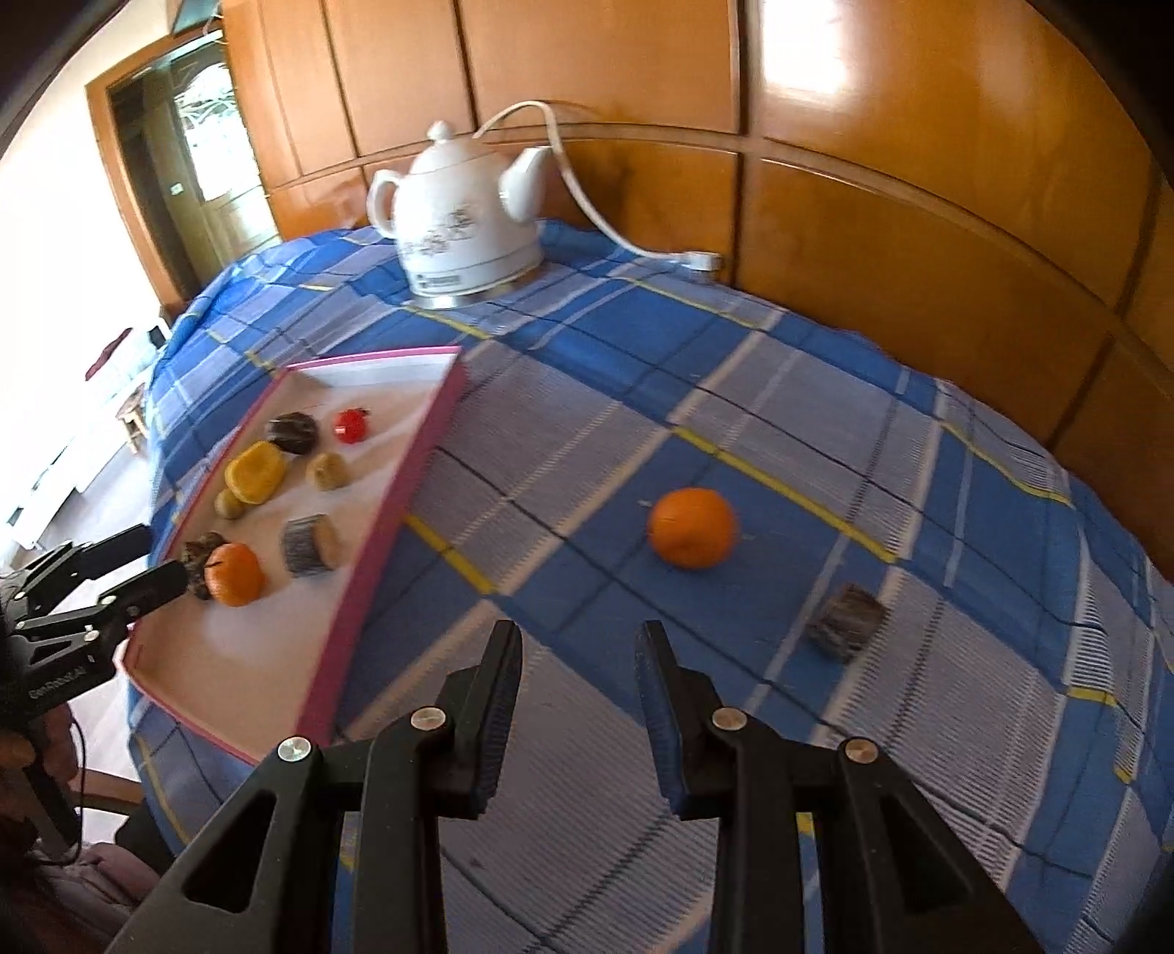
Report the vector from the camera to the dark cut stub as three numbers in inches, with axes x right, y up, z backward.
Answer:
(4.7, -1.9, -6.8)
